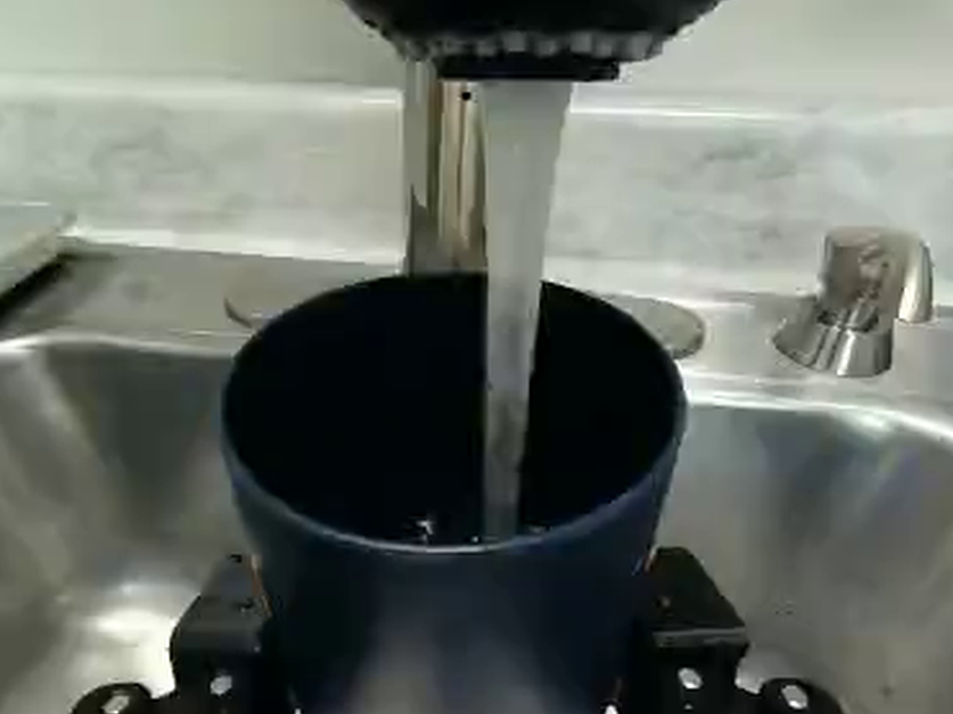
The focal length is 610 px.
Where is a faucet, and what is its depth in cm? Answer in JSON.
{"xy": [874, 268], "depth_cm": 26.3}
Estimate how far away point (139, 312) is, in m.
0.349
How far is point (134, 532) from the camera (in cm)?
40.0
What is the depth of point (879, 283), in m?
0.265
